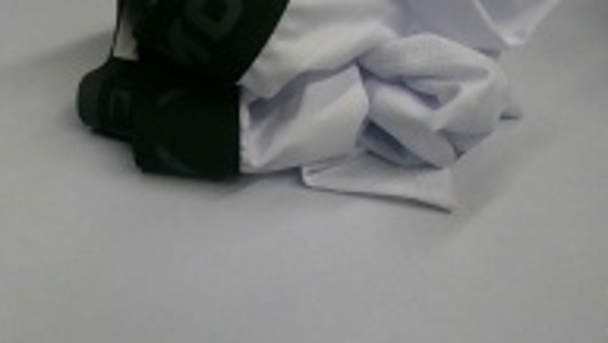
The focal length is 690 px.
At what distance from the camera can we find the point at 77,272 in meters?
0.196

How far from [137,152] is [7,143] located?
49mm

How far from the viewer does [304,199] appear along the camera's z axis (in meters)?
0.247

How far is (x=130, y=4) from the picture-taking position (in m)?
0.260

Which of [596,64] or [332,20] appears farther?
[596,64]

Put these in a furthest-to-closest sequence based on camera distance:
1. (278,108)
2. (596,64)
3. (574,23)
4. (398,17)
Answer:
(574,23) → (596,64) → (398,17) → (278,108)

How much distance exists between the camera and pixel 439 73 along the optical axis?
255 millimetres

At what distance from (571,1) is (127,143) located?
0.327 meters

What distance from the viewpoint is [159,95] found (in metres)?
0.236

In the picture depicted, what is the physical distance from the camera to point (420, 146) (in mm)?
259

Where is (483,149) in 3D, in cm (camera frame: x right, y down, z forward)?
(7.4, -0.8, 30.4)

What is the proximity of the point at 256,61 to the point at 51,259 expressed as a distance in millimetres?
90

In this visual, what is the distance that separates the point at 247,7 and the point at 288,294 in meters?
0.091

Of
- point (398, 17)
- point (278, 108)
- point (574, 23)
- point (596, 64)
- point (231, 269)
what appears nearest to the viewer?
point (231, 269)

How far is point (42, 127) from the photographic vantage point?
246mm

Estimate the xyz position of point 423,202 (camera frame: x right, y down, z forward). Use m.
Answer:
(0.044, 0.012, 0.264)

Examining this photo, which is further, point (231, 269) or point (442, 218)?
point (442, 218)

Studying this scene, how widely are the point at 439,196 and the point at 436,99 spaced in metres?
0.036

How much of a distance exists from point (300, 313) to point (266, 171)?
0.219 feet

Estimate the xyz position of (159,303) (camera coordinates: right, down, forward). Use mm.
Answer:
(-42, 39, 194)

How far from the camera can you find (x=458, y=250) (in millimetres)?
247

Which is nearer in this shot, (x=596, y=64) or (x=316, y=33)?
(x=316, y=33)

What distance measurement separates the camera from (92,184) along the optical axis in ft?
0.748
